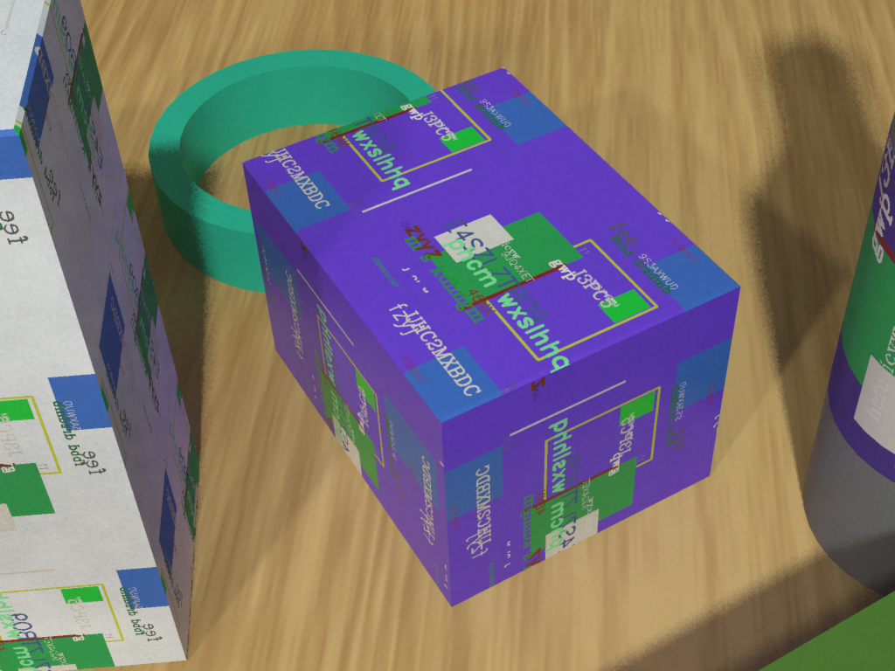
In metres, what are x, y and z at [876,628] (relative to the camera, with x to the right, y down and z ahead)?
(0.075, 0.052, 0.241)

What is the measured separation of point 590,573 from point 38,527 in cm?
13.4

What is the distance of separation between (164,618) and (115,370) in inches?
2.76

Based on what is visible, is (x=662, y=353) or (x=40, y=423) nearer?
(x=40, y=423)

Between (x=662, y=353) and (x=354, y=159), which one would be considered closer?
(x=662, y=353)

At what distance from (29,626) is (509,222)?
0.145m

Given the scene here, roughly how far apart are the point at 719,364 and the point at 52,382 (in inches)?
6.15

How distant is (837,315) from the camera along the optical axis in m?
0.400

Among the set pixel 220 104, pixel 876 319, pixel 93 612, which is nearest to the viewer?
pixel 876 319

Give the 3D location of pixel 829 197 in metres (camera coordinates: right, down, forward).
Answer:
(0.122, -0.044, 0.438)

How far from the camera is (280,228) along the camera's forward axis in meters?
0.340

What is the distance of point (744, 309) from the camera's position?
0.403m

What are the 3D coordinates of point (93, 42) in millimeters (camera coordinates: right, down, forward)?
(-133, -110, 515)

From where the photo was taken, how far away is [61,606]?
30.6cm

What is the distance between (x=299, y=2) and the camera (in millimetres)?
530

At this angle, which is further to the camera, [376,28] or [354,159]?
[376,28]

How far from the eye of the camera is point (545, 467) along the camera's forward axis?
0.316m

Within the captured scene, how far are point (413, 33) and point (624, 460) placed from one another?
236 mm

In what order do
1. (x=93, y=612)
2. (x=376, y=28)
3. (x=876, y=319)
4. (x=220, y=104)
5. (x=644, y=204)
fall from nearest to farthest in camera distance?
(x=876, y=319), (x=93, y=612), (x=644, y=204), (x=220, y=104), (x=376, y=28)

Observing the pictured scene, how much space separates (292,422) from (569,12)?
221mm

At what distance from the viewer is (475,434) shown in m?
0.294

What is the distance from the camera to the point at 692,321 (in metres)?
0.309

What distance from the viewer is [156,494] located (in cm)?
30.4
